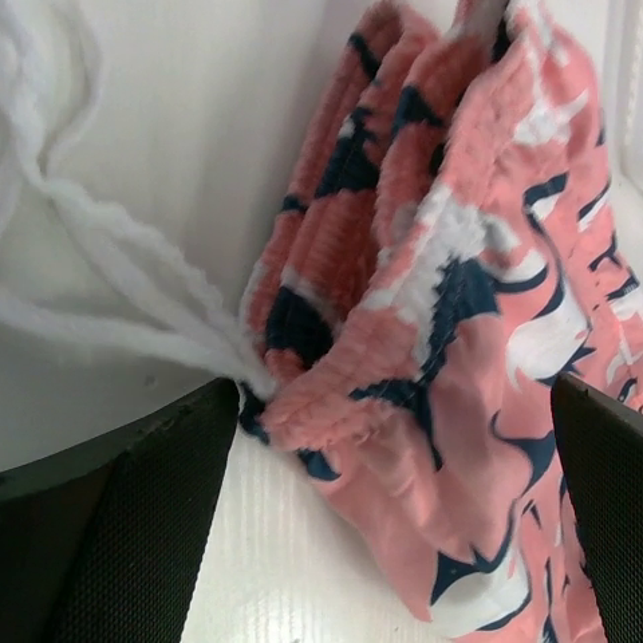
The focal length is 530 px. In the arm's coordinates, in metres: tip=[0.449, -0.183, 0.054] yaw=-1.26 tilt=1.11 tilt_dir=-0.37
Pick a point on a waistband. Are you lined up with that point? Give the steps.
Waistband: at (315, 402)
Where the gripper would land if lowered vertically: (385, 385)
Gap right in the image ≈ -0.018 m
Gap up in the image ≈ -0.003 m
Image right, in the arm's axes = (cos(yaw), sin(yaw)) = (cos(-1.26), sin(-1.26)) = (0.306, -0.952)
Image up, in the arm's axes = (-sin(yaw), cos(yaw)) = (0.952, 0.306)
Move = gap right × image right + gap up × image up = -0.018 × (0.306, -0.952) + (-0.003) × (0.952, 0.306) = (-0.008, 0.016) m
Goal = tip + move = (0.449, -0.183) + (-0.008, 0.016) = (0.441, -0.167) m
Distance to move = √((-0.008)² + 0.016²) = 0.018 m
Lined up (within 0.02 m)? 0.018 < 0.02, so yes
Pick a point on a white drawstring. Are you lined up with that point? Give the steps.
White drawstring: at (86, 255)
Where the gripper would land if lowered vertically: (385, 385)
Gap right in the image ≈ -0.061 m
Gap up in the image ≈ 0.036 m
Image right, in the arm's axes = (cos(yaw), sin(yaw)) = (cos(-1.26), sin(-1.26)) = (0.306, -0.952)
Image up, in the arm's axes = (-sin(yaw), cos(yaw)) = (0.952, 0.306)
Move = gap right × image right + gap up × image up = -0.061 × (0.306, -0.952) + 0.036 × (0.952, 0.306) = (0.016, 0.069) m
Goal = tip + move = (0.449, -0.183) + (0.016, 0.069) = (0.465, -0.114) m
Distance to move = √(0.016² + 0.069²) = 0.071 m
Lined up (within 0.02 m)? 0.071 ≥ 0.02, so no
